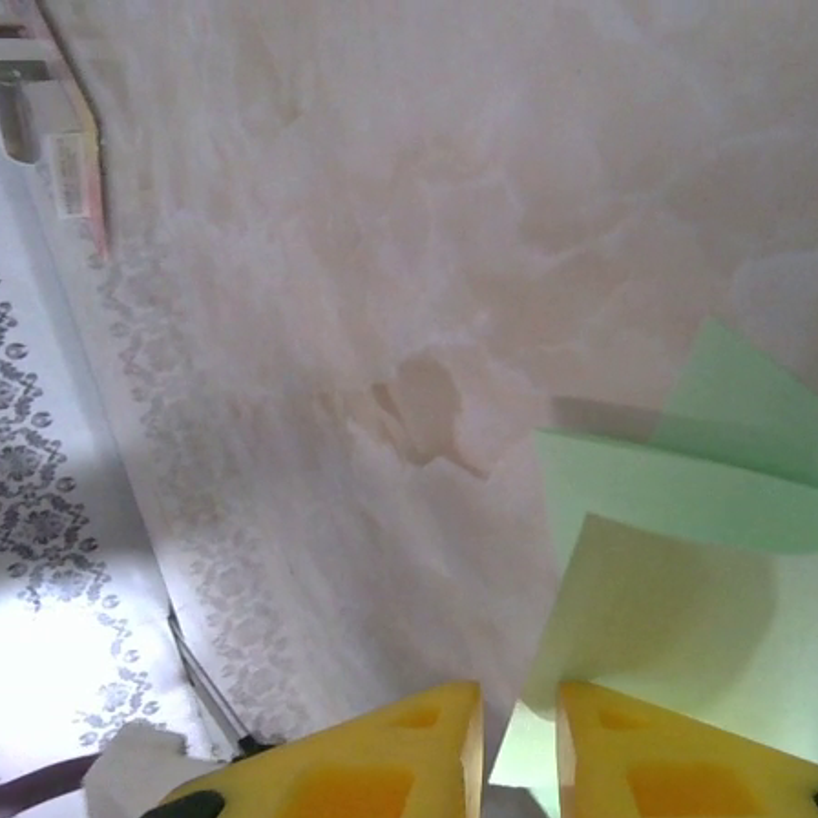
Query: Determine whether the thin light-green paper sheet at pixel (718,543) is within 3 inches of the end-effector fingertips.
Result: yes
